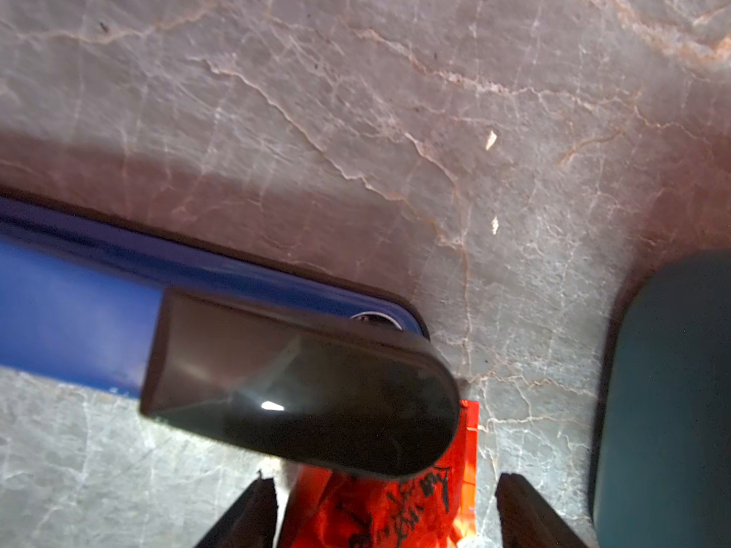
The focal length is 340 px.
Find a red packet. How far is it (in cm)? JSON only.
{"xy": [369, 535], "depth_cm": 7.9}
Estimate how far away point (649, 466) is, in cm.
11.8
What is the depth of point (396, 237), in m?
0.12
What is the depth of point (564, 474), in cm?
15.1
